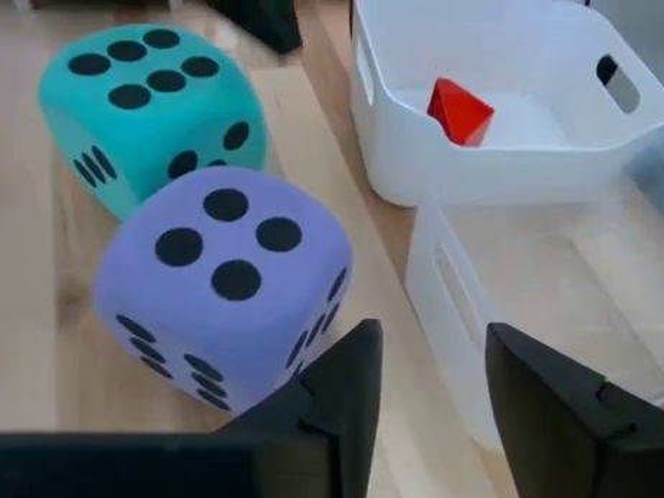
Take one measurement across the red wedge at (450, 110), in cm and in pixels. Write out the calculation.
Physical span ≈ 4.7 cm
Opposite edges: (429, 100), (486, 128)
Span in the image = sqrt((486 - 429)^2 + (128 - 100)^2) = 64 px
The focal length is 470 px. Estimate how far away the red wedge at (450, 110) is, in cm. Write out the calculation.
Depth = focal length * physical span / span in the image = 470 * 4.7 / 64 = 34.5 cm
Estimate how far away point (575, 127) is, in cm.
37.8
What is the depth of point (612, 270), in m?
0.32
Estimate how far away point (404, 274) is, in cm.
28.0
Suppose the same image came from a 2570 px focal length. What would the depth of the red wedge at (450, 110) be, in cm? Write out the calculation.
Depth = focal length * physical span / span in the image = 2570 * 4.7 / 64 = 188.7 cm
